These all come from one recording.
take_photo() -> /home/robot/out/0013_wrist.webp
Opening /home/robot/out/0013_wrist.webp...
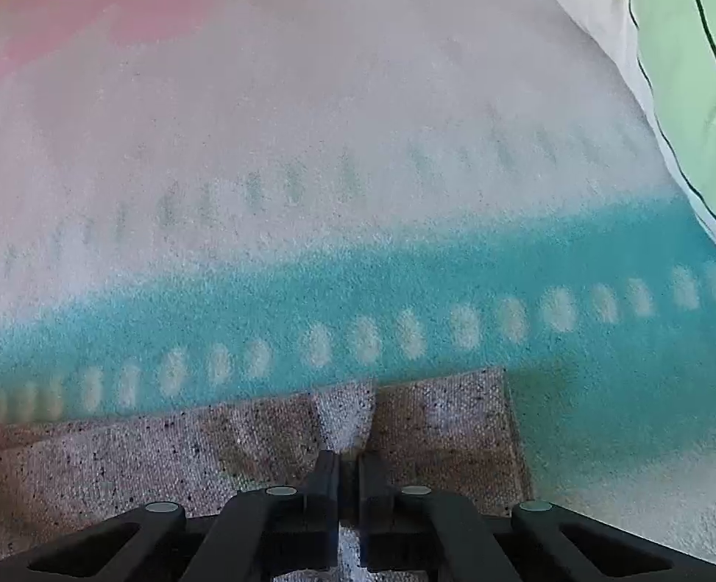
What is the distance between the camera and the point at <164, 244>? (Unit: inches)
The depth is 9.5 inches.

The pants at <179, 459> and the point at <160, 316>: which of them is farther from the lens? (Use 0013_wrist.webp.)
Looks like the point at <160, 316>.

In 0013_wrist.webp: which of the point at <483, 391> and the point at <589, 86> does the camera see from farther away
The farther one is the point at <589, 86>.

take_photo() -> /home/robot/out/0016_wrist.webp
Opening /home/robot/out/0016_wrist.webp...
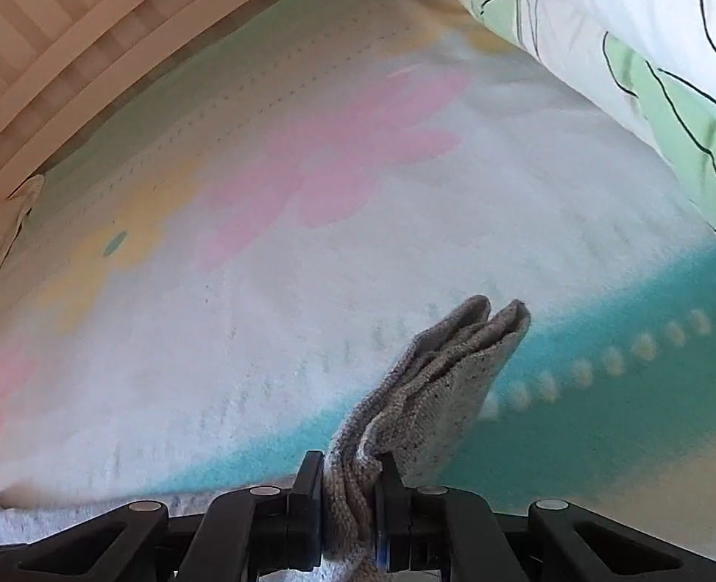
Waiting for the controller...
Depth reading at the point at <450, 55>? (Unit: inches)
About 23.7 inches.

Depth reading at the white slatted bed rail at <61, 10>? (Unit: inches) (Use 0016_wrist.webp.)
The camera is 43.8 inches from the white slatted bed rail at <61, 10>.

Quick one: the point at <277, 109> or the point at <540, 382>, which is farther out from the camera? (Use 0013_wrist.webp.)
The point at <277, 109> is further.

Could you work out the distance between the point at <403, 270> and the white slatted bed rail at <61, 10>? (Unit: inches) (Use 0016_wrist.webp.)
49.6 inches or so.

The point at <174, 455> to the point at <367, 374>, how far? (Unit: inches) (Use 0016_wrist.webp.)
Best guess: 7.7 inches.

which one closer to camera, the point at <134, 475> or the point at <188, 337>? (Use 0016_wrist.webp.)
Should be the point at <134, 475>.

